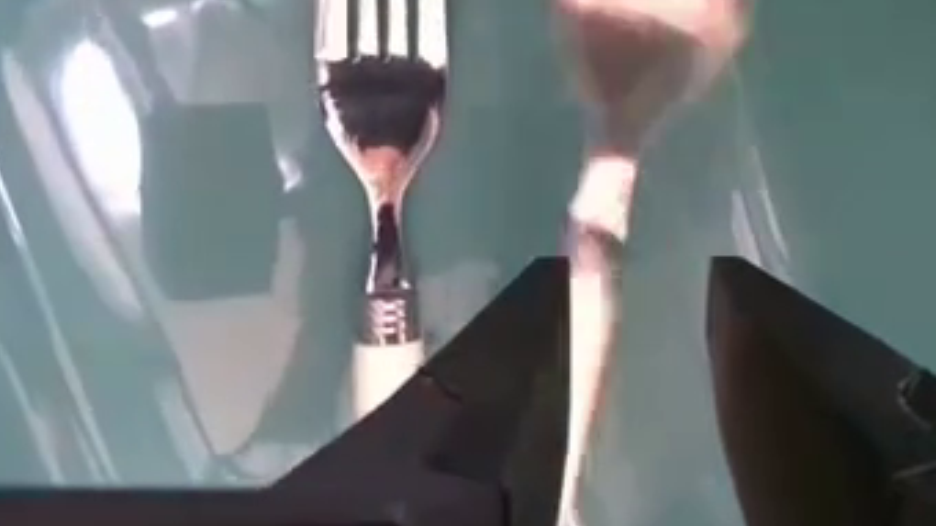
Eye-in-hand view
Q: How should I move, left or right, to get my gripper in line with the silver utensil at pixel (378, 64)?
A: left
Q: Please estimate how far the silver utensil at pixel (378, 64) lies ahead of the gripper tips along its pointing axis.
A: 0.068 m
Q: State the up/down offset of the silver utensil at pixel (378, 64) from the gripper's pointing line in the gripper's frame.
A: up 0.011 m
